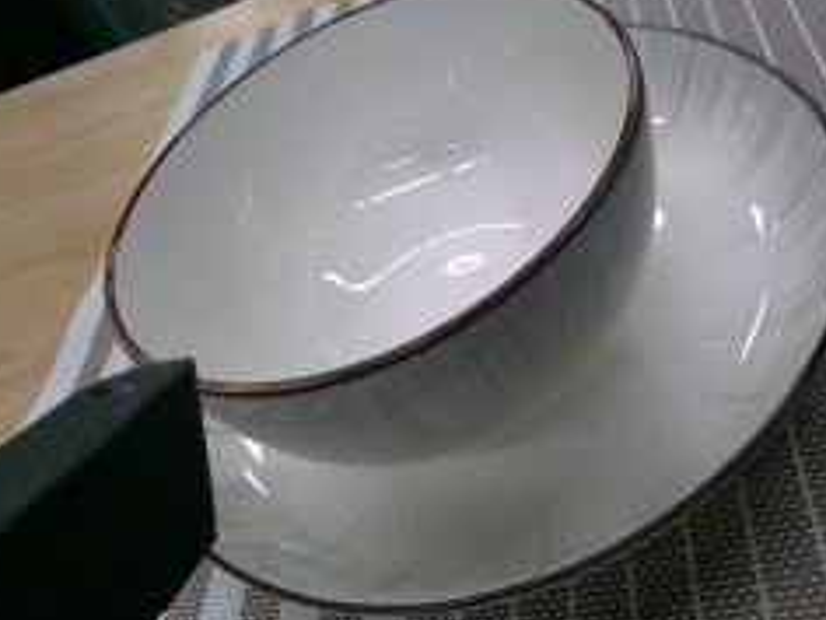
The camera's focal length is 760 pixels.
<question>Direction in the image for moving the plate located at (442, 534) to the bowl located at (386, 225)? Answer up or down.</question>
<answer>Up</answer>
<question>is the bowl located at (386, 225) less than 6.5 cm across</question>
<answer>No</answer>
